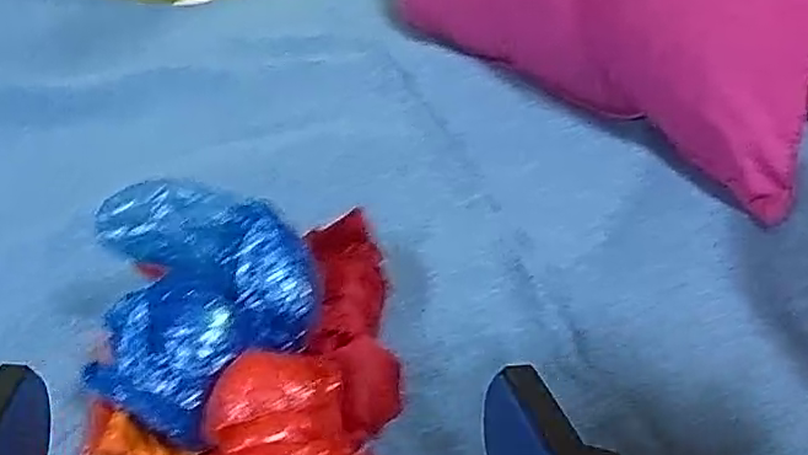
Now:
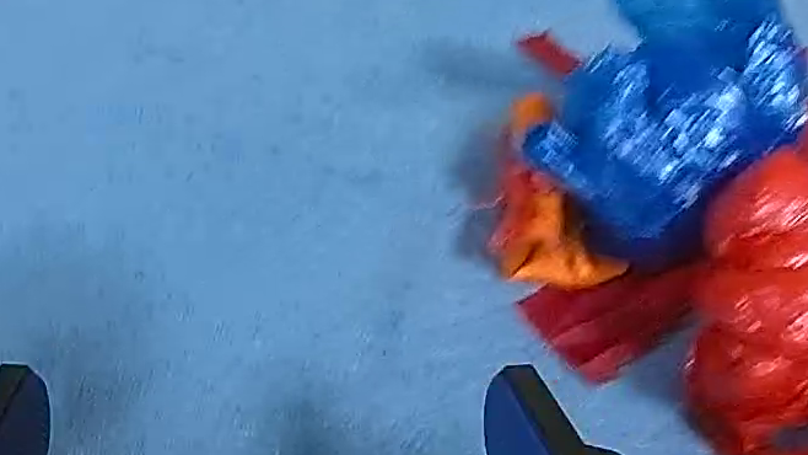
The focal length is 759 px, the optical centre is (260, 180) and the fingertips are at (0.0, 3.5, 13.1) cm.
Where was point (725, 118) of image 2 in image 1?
[210, 333]
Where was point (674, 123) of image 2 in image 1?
[170, 347]
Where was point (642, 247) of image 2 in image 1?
[182, 440]
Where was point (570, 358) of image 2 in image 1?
out of view
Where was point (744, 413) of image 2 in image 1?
out of view
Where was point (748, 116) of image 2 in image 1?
[235, 321]
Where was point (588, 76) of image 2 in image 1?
[111, 322]
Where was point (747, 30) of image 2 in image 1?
[231, 244]
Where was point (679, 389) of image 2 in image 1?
out of view
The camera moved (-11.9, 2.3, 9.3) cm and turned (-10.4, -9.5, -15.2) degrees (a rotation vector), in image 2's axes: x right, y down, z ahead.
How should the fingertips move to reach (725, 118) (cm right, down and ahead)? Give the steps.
Match in image 1: (210, 333)
Lens distortion: too large to triangulate
Depth by eye: about 19.5 cm
Right of the camera: about 13.9 cm
Down from the camera: about -1.8 cm
From the fingertips = (right, down, depth) - fingertips = (13.9, -1.8, 19.5) - (0.0, 3.5, 13.1) = (13.9, -5.3, 6.4) cm
Would closing now pinch that exact spot? no
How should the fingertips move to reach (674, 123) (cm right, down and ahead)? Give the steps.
Match in image 1: (170, 347)
Lens distortion: too large to triangulate
Depth by eye: about 20.0 cm
Right of the camera: about 12.3 cm
Down from the camera: about -1.7 cm
From the fingertips = (right, down, depth) - fingertips = (12.3, -1.7, 20.0) - (0.0, 3.5, 13.1) = (12.3, -5.2, 6.9) cm
Would closing now pinch that exact spot? no
